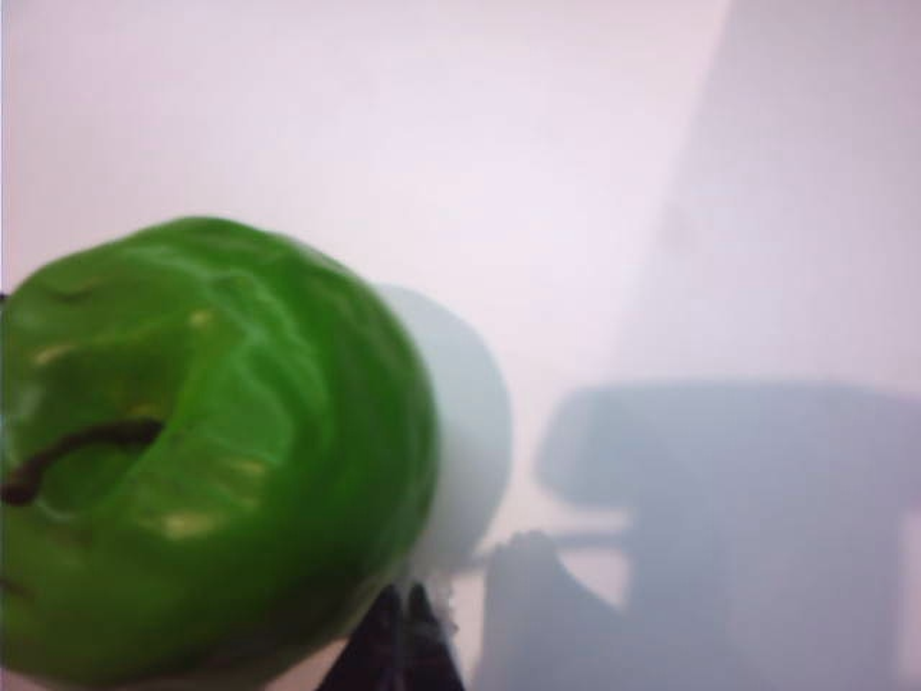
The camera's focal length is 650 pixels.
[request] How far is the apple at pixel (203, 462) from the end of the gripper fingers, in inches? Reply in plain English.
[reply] The apple at pixel (203, 462) lies roughly 1.4 in from the fingertips.
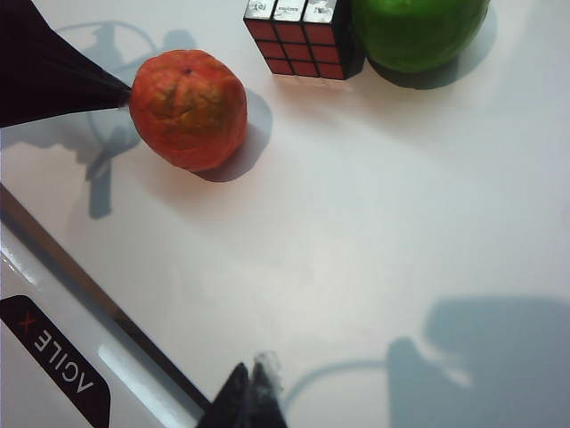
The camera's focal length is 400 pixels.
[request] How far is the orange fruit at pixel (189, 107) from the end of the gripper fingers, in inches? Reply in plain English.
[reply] The orange fruit at pixel (189, 107) lies roughly 6.9 in from the fingertips.
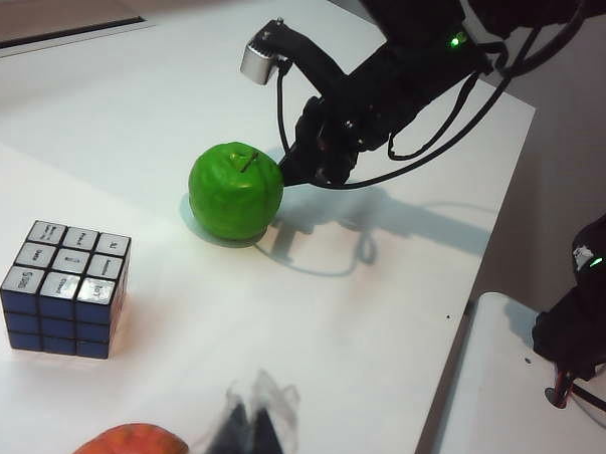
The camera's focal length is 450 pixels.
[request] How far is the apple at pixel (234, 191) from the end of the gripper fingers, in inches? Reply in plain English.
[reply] The apple at pixel (234, 191) lies roughly 10.8 in from the fingertips.
